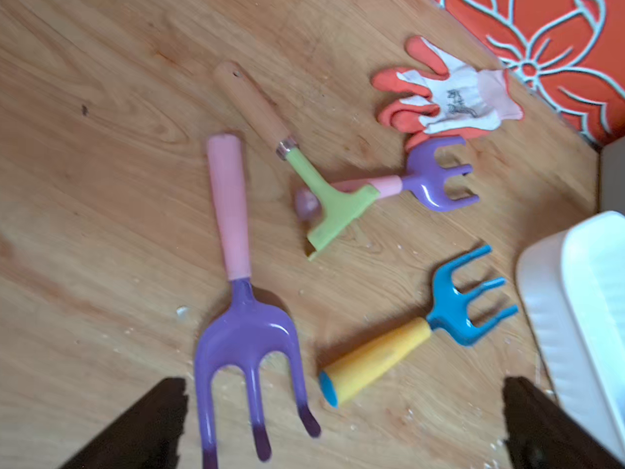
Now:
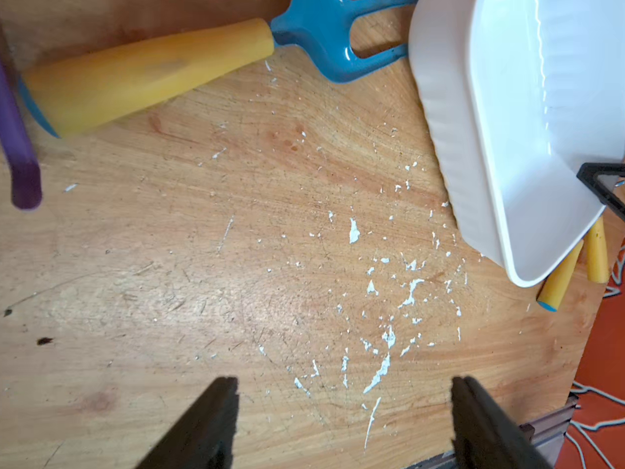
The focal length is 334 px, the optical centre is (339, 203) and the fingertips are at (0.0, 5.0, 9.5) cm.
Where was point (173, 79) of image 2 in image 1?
[387, 361]
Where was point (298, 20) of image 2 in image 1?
[439, 311]
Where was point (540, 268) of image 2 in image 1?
out of view
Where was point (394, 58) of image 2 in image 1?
[496, 322]
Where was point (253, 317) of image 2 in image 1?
out of view
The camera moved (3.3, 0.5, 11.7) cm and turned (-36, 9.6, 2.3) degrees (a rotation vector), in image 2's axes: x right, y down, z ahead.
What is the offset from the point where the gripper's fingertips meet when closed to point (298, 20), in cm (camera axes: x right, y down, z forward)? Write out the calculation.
In image 1: (439, 311)
Lens distortion: small, but non-square pixels can throw off triangulation
Depth by eye ≈ 18.1 cm
Right of the camera ≈ -2.3 cm
Down from the camera ≈ -9.3 cm
From the fingertips = (right, down, depth) - fingertips = (-2.3, -9.3, 18.1) - (0.0, 5.0, 9.5) = (-2.3, -14.3, 8.6) cm
Would the fingertips close on that exact spot? no
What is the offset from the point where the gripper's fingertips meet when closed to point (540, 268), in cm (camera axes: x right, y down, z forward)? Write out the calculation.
In image 1: out of view, so can't triangulate
Depth by eye ≈ 29.6 cm
Right of the camera ≈ 17.8 cm
Down from the camera ≈ 5.4 cm
From the fingertips = (right, down, depth) - fingertips = (17.8, 5.4, 29.6) - (0.0, 5.0, 9.5) = (17.8, 0.4, 20.1) cm
Would the fingertips close on that exact spot? no
